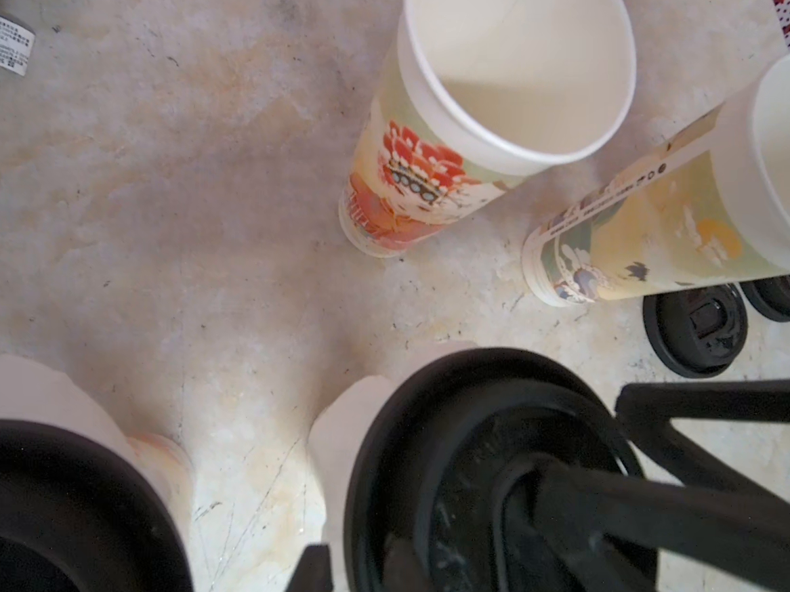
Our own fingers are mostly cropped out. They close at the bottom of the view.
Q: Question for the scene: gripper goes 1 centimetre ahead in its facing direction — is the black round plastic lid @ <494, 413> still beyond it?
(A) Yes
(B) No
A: A
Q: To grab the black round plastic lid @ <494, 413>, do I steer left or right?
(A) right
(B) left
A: A
